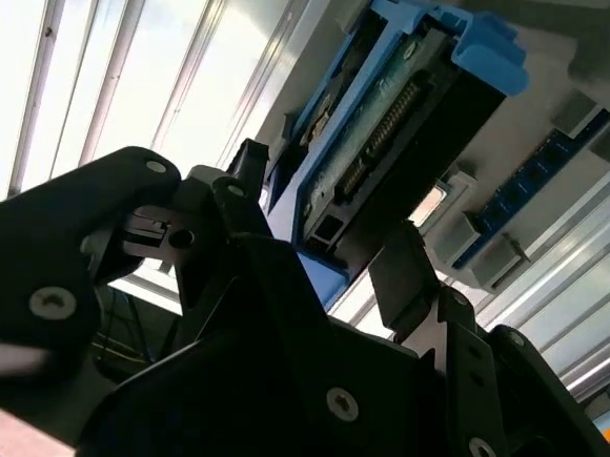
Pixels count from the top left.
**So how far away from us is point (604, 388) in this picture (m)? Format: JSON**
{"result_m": 0.385}

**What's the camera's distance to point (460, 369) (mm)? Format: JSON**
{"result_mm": 86}

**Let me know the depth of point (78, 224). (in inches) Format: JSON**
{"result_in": 2.9}

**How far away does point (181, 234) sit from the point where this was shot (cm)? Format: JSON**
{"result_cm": 10.2}

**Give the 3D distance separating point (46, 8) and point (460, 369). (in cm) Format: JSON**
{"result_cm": 28.0}

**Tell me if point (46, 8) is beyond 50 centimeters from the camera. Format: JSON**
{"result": false}

